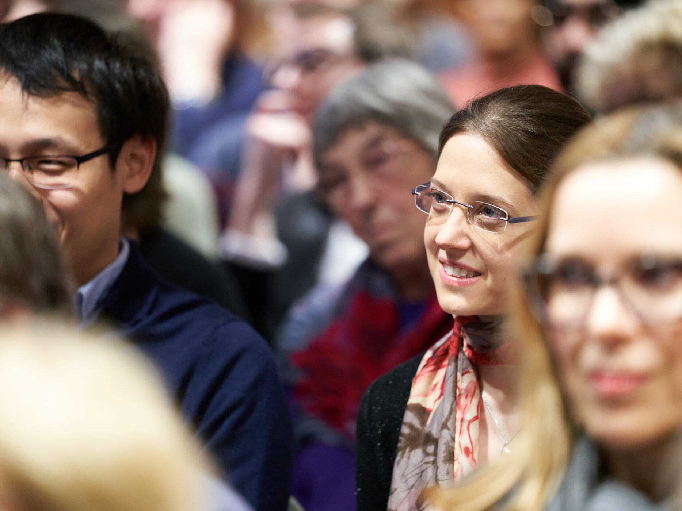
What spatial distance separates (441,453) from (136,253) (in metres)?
1.19

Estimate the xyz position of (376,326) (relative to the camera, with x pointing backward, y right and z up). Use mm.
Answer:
(-5297, 110, -222)

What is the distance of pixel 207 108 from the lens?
8868 mm

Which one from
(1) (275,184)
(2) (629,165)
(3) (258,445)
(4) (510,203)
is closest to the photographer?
(2) (629,165)

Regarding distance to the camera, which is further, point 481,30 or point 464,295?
point 481,30

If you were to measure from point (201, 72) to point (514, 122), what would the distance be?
586 centimetres

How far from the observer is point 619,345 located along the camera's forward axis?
213 centimetres

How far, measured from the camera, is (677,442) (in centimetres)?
215

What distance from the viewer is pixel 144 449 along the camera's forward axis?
1880 mm

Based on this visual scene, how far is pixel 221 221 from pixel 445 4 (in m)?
2.96

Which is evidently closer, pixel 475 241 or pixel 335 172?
pixel 475 241

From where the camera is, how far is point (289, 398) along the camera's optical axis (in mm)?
5586

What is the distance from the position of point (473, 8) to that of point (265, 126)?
1768 mm

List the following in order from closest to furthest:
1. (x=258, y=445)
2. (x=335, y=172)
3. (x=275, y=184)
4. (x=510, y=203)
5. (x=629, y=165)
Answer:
(x=629, y=165) < (x=510, y=203) < (x=258, y=445) < (x=335, y=172) < (x=275, y=184)

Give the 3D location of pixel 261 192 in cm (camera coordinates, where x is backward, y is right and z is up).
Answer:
(-814, -38, 30)

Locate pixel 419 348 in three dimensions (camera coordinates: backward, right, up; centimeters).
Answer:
(-470, 22, -26)

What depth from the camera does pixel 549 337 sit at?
2398 mm

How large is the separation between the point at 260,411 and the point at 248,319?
10.7 ft

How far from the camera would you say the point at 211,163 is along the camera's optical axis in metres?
8.31

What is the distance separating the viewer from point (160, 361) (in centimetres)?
388

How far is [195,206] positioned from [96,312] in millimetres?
2704

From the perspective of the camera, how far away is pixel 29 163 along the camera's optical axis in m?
3.78

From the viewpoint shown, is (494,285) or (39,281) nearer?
(39,281)
